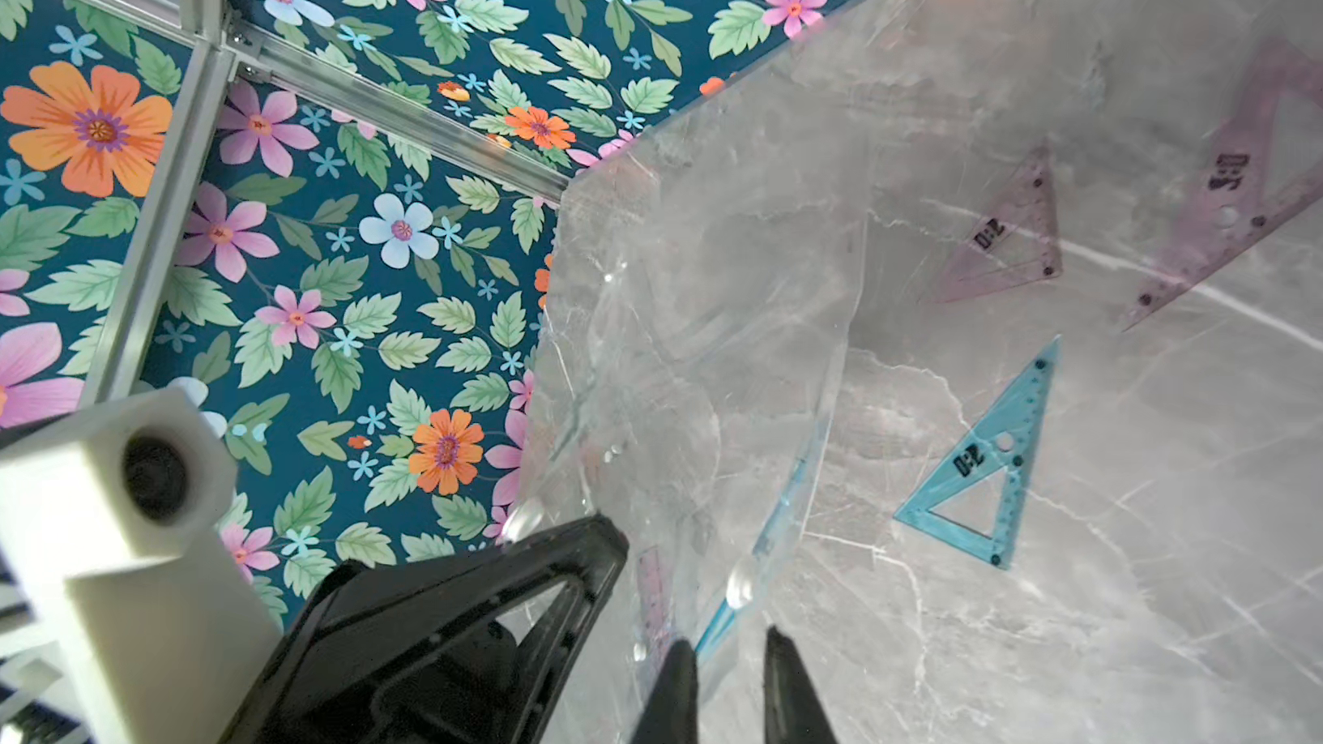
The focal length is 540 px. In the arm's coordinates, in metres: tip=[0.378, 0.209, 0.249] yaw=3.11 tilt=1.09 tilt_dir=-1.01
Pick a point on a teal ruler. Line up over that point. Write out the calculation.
Teal ruler: pixel (788, 490)
Going straight down, the gripper lands at: (1106, 616)
Offset right in the picture ≈ -0.177 m
Offset up in the picture ≈ 0.068 m
Picture right, in the arm's axes = (cos(yaw), sin(yaw)) = (cos(3.11), sin(3.11)) = (-1.000, 0.032)
Picture up, in the arm's axes = (-sin(yaw), cos(yaw)) = (-0.032, -1.000)
Move = offset right × picture right + offset up × picture up = -0.177 × (-1.000, 0.032) + 0.068 × (-0.032, -1.000) = (0.175, -0.074) m
Target = tip + move = (0.378, 0.209) + (0.175, -0.074) = (0.553, 0.135) m
Length of the move = √(0.175² + (-0.074)²) = 0.190 m
Already lined up (within 0.02 m)? 0.190 ≥ 0.02, so no
